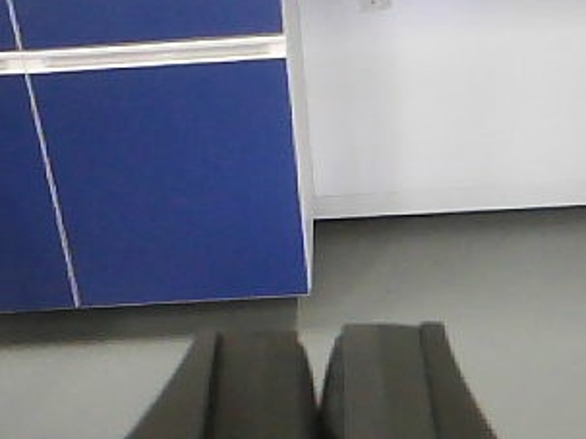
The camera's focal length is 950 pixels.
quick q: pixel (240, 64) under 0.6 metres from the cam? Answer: Nope.
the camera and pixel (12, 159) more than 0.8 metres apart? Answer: Yep.
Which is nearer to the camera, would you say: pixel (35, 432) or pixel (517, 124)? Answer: Pixel (35, 432) is in front.
